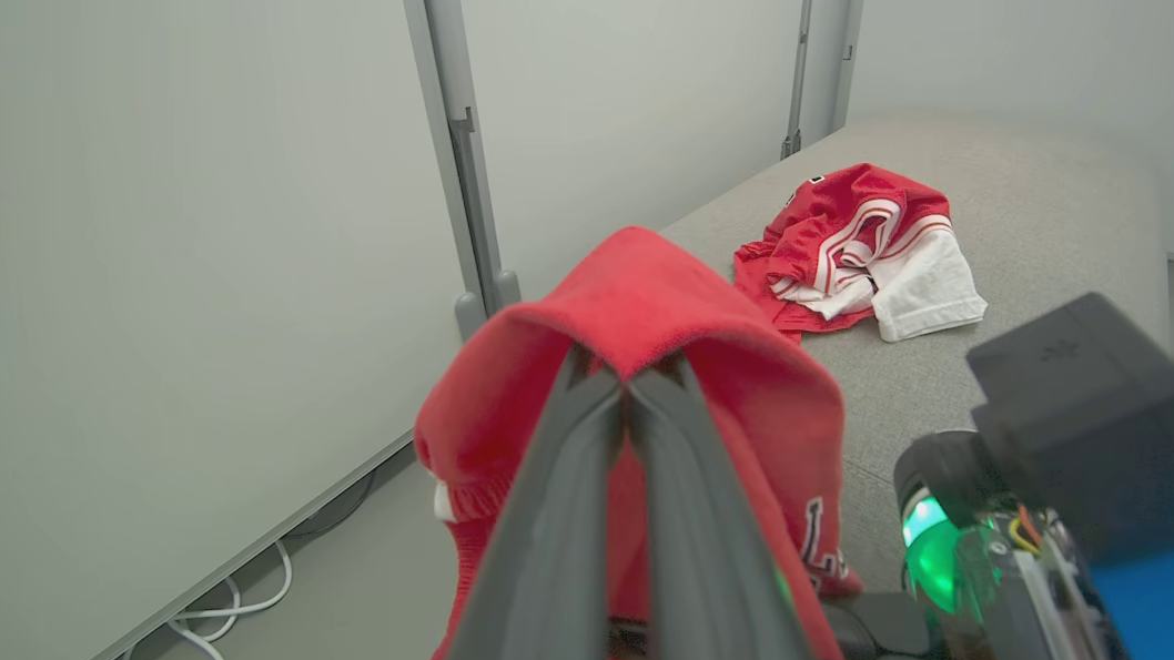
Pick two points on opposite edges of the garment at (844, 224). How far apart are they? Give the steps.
Actual size ≈ 14.2 cm
Endpoints: (832, 173), (866, 316)
Apparent size = √((866 - 832)² + (316 - 173)²) = 147 px
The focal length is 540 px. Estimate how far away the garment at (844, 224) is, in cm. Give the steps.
Depth = focal length × actual size / apparent size = 540 × 14.2 / 147 = 52.2 cm
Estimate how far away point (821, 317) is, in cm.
48.7
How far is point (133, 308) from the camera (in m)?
0.483
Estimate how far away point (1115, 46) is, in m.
1.038
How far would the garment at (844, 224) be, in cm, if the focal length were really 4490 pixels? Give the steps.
Depth = focal length × actual size / apparent size = 4490 × 14.2 / 147 = 433.7 cm
